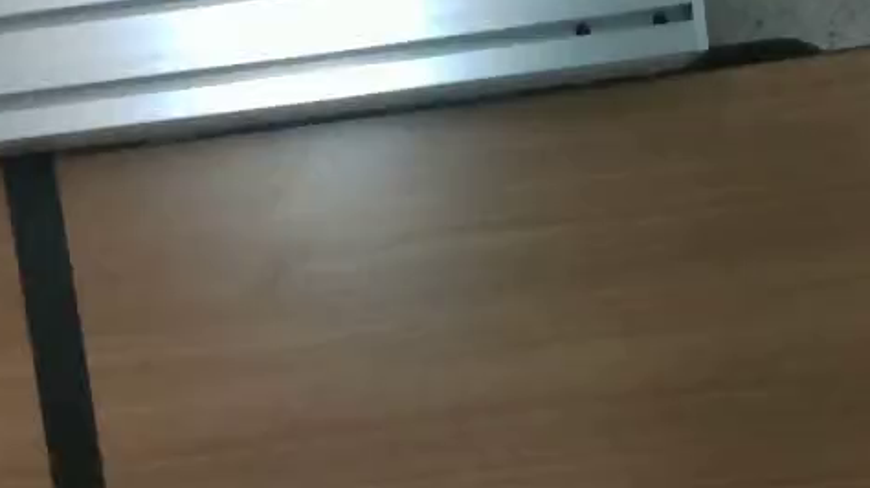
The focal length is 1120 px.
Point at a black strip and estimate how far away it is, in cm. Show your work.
Location: (55, 329)
Endpoints: (29, 336), (81, 328)
Span in pixels = √((81 − 29)² + (336 − 328)²) = 53 px
True span ≈ 2.4 cm
Distance from the camera = focal length × true span / span in pixels = 1120 × 2.4 / 53 = 50.7 cm
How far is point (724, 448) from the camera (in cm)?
49.4
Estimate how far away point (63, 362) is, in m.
0.506
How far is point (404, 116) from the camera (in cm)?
49.4
